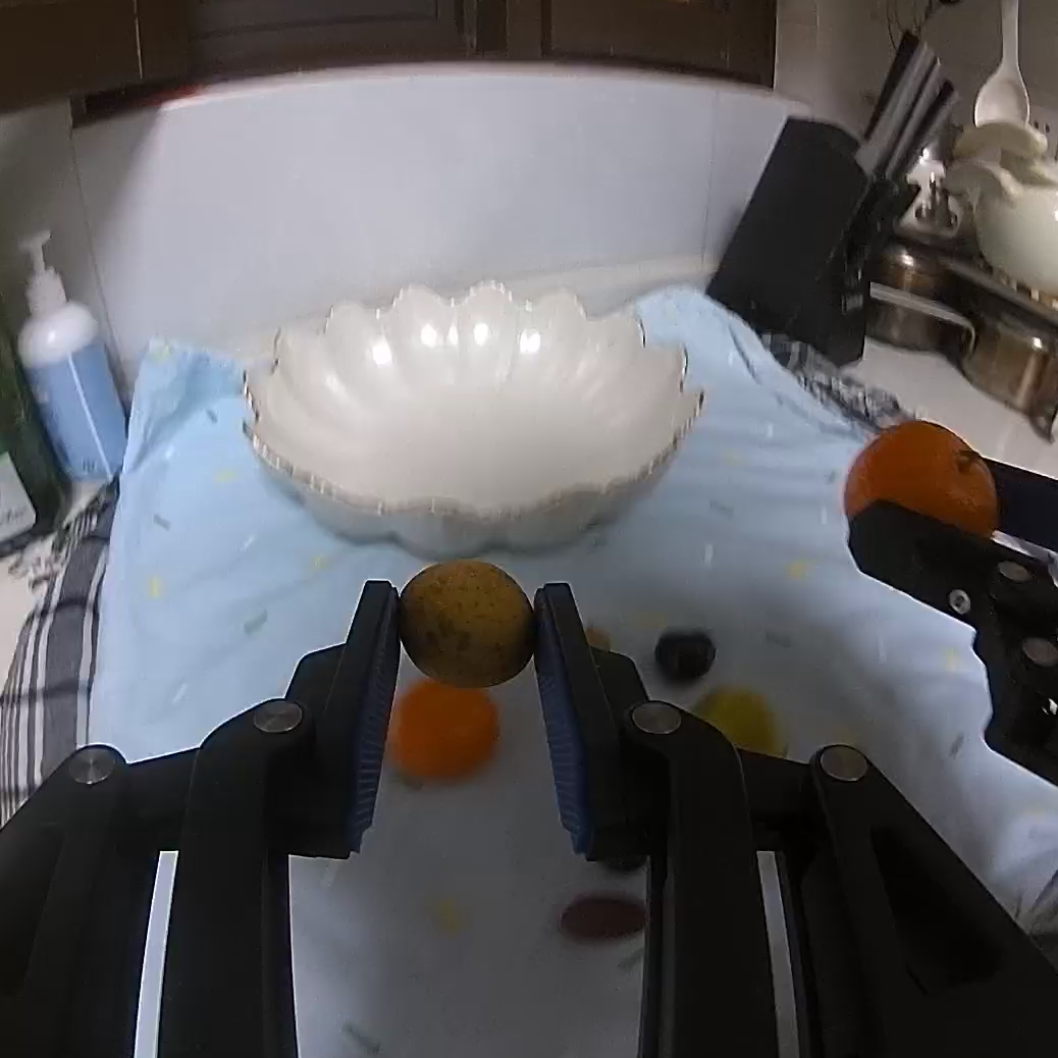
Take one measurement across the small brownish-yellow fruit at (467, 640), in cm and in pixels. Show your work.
Actual size ≈ 2.4 cm
Edge pixels: (467, 560), (467, 686)
Apparent size = 686 - 560 = 126 px
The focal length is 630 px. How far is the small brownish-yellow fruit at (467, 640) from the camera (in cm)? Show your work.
Depth = focal length × actual size / apparent size = 630 × 2.4 / 126 = 12.0 cm
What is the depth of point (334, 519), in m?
0.317
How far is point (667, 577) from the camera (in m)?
0.325
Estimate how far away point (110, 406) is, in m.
0.381
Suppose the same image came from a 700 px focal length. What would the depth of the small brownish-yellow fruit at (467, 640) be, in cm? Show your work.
Depth = focal length × actual size / apparent size = 700 × 2.4 / 126 = 13.3 cm
